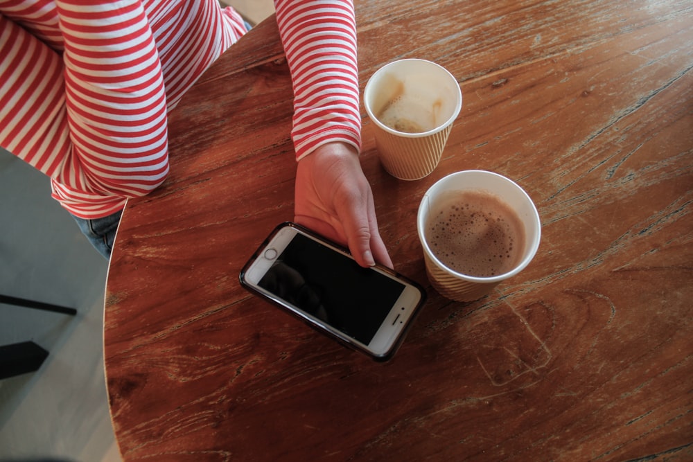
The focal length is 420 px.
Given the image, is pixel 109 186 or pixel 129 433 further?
pixel 109 186

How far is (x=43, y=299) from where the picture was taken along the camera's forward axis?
140 centimetres

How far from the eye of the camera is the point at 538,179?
0.57 m

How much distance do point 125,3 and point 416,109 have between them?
40 centimetres

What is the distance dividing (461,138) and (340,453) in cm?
43

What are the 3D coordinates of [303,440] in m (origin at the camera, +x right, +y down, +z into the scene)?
(-0.05, 0.23, 0.47)

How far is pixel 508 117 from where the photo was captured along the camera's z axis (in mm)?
604

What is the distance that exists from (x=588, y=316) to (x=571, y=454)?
15cm

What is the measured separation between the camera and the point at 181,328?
529mm

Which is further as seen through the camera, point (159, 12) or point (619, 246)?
point (159, 12)

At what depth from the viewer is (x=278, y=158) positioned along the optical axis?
62cm

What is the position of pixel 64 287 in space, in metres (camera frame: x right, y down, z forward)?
(-0.95, 0.19, 1.41)

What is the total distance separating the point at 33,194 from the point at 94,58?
1.34 m

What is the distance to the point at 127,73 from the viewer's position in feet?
1.85

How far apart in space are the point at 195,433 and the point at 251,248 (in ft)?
0.75

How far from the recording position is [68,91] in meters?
0.58

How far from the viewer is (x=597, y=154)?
58 centimetres

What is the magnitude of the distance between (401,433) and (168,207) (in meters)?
0.43

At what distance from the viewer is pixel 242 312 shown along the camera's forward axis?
530 mm

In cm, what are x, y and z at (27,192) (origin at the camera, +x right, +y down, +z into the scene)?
(-120, -15, 158)
